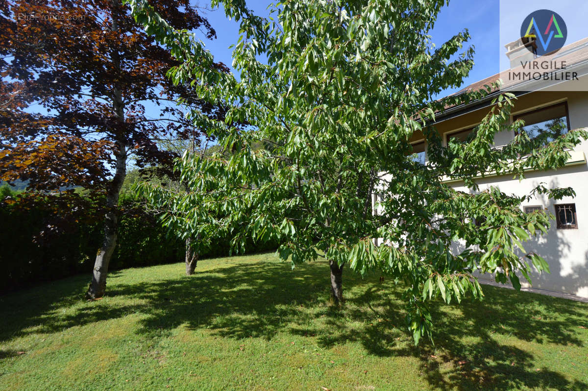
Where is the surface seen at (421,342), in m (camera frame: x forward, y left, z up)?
(4.46, -2.19, -2.51)

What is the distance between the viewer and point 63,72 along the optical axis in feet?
16.5

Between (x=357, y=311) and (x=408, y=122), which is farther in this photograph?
(x=357, y=311)

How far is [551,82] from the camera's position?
6.15m

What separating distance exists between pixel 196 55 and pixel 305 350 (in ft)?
15.6

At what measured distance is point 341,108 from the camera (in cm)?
304

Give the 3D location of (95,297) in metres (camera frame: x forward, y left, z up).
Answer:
(6.10, 4.65, -2.38)

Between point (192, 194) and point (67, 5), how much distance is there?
520 centimetres

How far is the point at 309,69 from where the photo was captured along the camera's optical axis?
2.61m

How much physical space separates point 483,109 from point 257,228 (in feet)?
28.8

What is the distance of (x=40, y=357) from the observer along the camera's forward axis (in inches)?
150

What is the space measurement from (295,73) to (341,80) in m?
0.79

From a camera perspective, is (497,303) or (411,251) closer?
(411,251)

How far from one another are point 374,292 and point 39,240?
23.6 feet

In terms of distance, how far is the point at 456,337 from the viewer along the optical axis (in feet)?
15.0

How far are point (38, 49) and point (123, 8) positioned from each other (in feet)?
7.57

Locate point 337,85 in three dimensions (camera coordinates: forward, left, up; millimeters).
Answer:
(2664, -448, 1120)

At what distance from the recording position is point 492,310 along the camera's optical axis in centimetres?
577

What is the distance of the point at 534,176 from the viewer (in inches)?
291

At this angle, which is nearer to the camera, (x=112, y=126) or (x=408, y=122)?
(x=408, y=122)

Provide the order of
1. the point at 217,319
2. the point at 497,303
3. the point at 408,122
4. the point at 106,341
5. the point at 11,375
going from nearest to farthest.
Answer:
the point at 408,122 → the point at 11,375 → the point at 106,341 → the point at 217,319 → the point at 497,303

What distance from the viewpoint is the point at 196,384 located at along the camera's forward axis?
3.31 m

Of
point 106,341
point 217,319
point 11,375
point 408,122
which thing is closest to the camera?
point 408,122
